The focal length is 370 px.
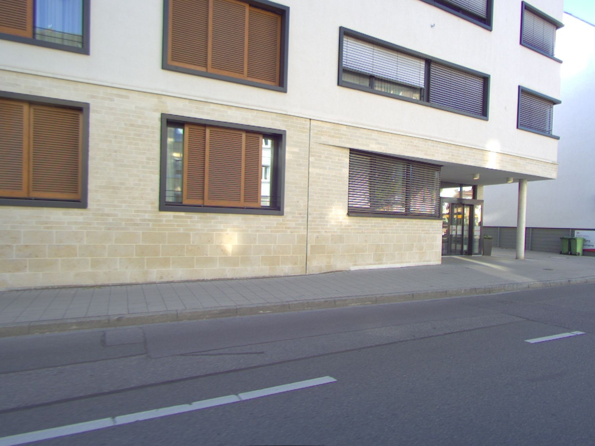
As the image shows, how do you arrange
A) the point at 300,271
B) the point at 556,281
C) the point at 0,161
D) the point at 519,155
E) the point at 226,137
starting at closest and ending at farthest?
the point at 0,161
the point at 226,137
the point at 300,271
the point at 556,281
the point at 519,155

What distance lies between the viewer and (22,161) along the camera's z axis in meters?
7.07

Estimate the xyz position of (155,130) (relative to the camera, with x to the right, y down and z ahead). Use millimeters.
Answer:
(-3132, -1958, 8005)

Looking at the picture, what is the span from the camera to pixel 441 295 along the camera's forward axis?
27.5ft

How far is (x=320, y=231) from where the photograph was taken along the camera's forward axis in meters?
9.94

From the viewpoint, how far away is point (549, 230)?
2142 centimetres

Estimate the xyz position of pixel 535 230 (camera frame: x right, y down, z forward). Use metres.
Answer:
(14.23, 0.44, 22.31)

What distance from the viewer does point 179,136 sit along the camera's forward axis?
888 centimetres

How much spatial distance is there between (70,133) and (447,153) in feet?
35.2

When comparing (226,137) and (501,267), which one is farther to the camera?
(501,267)

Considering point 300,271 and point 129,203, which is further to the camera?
point 300,271

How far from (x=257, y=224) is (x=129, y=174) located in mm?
3093

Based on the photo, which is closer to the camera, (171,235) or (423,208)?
(171,235)

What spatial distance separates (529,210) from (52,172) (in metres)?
24.4

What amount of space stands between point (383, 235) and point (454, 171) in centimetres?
552

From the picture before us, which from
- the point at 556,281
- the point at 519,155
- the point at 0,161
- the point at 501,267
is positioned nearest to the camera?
the point at 0,161

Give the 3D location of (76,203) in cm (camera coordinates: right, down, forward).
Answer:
(-446, -37, 728)

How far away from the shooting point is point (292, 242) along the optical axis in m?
9.51

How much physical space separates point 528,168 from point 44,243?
52.9 ft

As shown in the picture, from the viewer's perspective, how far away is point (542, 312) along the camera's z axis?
6719 millimetres

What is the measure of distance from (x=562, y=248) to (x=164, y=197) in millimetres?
20774

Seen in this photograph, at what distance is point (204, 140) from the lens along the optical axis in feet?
28.2

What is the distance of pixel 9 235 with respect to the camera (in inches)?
271
